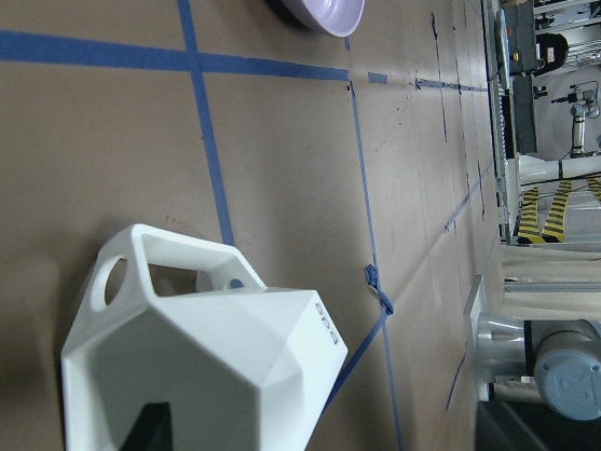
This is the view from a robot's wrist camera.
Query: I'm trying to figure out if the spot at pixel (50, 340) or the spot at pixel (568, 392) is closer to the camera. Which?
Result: The spot at pixel (50, 340)
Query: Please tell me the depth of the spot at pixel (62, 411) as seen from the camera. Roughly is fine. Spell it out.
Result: Seventeen centimetres
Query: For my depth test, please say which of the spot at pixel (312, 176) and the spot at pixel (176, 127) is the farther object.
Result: The spot at pixel (312, 176)
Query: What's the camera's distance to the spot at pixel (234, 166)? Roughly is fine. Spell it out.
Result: Twenty-seven centimetres
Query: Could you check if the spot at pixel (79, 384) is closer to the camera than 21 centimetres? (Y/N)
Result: Y
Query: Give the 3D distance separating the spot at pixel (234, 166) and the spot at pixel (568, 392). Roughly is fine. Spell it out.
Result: Eighty-one centimetres
